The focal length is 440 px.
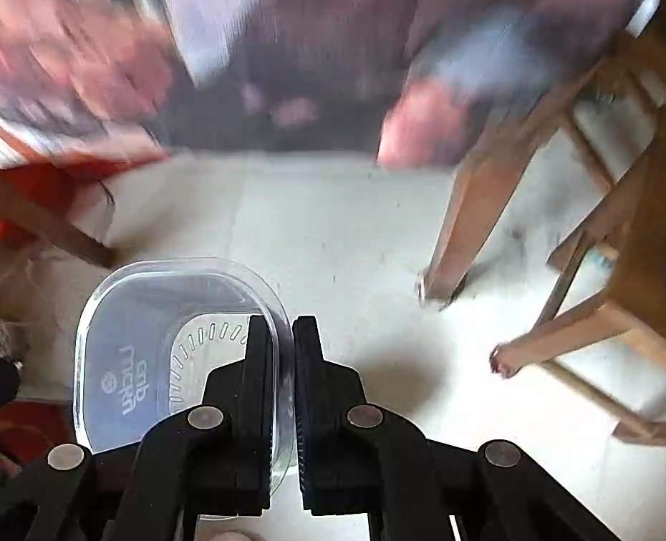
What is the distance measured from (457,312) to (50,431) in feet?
2.600

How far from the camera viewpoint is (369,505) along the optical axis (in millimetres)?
72

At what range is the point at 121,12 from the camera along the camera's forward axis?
5.84 inches

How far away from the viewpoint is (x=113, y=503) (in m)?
0.064

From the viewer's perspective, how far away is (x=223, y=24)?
158 mm

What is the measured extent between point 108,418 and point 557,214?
2.755 feet

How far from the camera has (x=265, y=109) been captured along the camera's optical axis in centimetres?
21.8

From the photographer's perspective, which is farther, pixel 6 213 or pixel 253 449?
pixel 6 213

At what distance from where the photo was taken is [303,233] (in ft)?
2.695

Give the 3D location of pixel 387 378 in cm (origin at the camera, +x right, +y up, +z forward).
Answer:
(9.4, -18.3, 73.2)

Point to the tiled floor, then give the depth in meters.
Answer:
(359, 236), 0.808 meters

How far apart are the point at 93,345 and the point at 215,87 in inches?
5.62

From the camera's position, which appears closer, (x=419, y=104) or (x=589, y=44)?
(x=589, y=44)

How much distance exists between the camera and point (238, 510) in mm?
70

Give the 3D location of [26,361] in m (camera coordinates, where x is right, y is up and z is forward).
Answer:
(-0.670, -0.226, 0.801)

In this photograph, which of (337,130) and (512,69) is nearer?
(512,69)

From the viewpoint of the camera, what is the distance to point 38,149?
11.08 inches

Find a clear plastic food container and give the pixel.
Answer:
(144, 358)

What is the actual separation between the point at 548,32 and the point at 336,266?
2.185 ft
